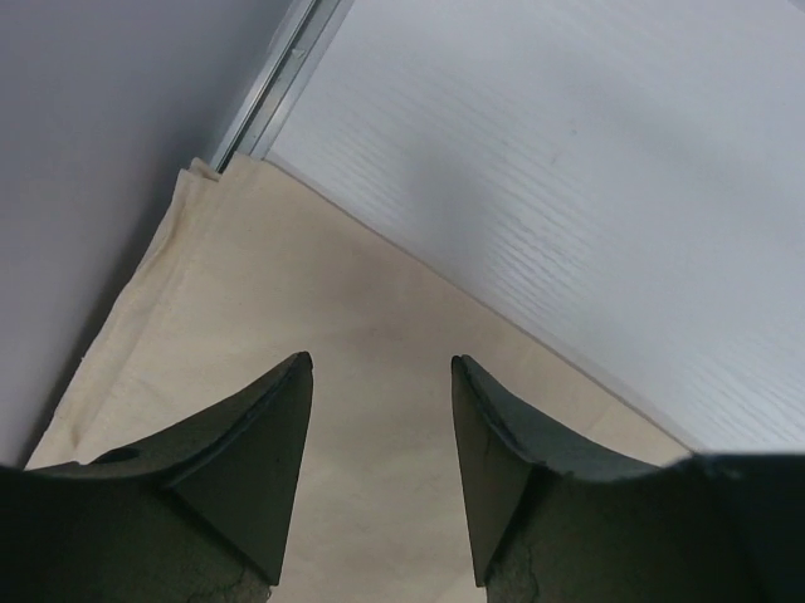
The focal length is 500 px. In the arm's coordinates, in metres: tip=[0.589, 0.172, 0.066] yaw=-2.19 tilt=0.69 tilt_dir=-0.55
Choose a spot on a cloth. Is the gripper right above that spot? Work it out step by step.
Cloth: at (255, 275)
Spot straight below the gripper: (395, 328)
Gap right in the picture ≈ -0.055 m
Gap up in the picture ≈ 0.020 m
Picture right, in the arm's axes = (cos(yaw), sin(yaw)) = (cos(-2.19), sin(-2.19)) = (-0.580, -0.814)
Picture up, in the arm's axes = (-sin(yaw), cos(yaw)) = (0.814, -0.580)
Move = gap right × picture right + gap up × picture up = -0.055 × (-0.580, -0.814) + 0.020 × (0.814, -0.580) = (0.048, 0.033) m
Goal = tip + move = (0.589, 0.172) + (0.048, 0.033) = (0.637, 0.205) m
Length of the move = √(0.048² + 0.033²) = 0.058 m
Lined up (within 0.02 m)? 0.058 ≥ 0.02, so no
